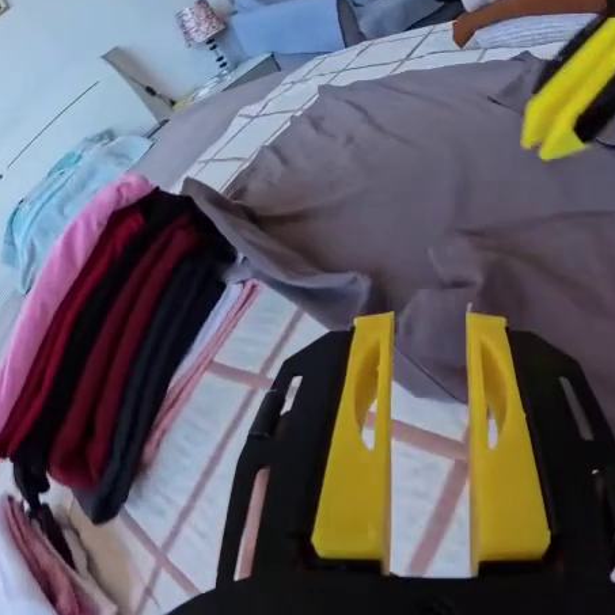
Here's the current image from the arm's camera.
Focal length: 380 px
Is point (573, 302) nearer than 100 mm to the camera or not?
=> no
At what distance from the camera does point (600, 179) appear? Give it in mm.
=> 293 mm
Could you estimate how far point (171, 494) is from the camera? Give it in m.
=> 0.359 m
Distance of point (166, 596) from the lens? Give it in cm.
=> 29.2 cm
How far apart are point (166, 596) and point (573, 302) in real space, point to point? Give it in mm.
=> 443 mm
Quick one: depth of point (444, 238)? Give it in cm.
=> 34.0 cm
